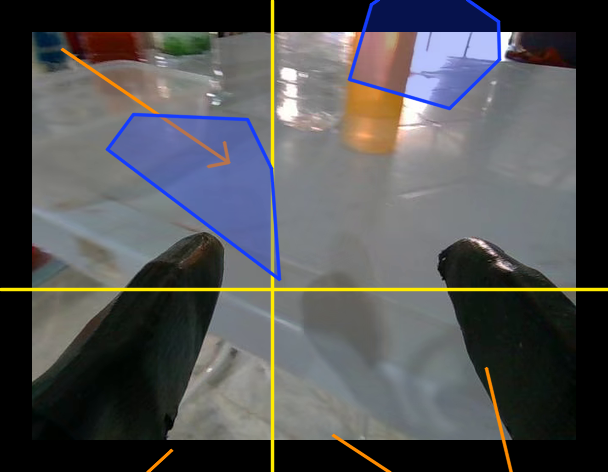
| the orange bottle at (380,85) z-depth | 10.7 inches |
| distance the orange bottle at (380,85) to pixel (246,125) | 5.4 inches |
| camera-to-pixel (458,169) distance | 11.4 inches |
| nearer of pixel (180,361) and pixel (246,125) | pixel (180,361) |
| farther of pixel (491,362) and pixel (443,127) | pixel (443,127) |
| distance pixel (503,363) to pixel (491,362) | 0.2 inches |
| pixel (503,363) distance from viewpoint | 2.9 inches |
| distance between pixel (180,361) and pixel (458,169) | 10.9 inches |
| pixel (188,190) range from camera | 9.5 inches |
